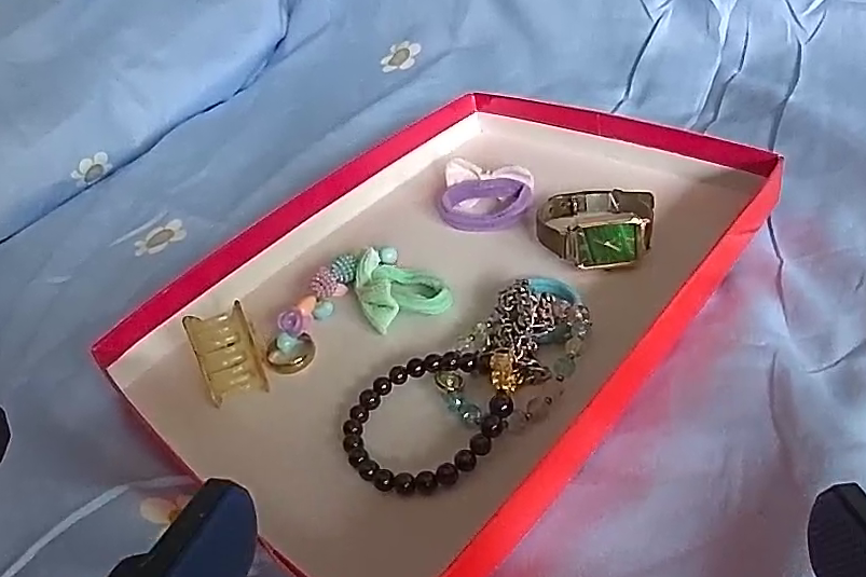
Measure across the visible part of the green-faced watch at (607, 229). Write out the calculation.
True size ≈ 5.5 cm
Opposite edges: (535, 229), (653, 229)
Apparent size = 653 - 535 = 118 px
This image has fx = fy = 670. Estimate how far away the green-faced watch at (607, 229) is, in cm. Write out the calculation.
Depth = focal length * true size / apparent size = 670 * 5.5 / 118 = 31.2 cm
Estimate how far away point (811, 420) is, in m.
0.204
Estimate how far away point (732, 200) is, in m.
0.327
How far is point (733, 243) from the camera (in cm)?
28.1
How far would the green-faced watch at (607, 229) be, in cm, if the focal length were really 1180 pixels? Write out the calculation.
Depth = focal length * true size / apparent size = 1180 * 5.5 / 118 = 55.0 cm
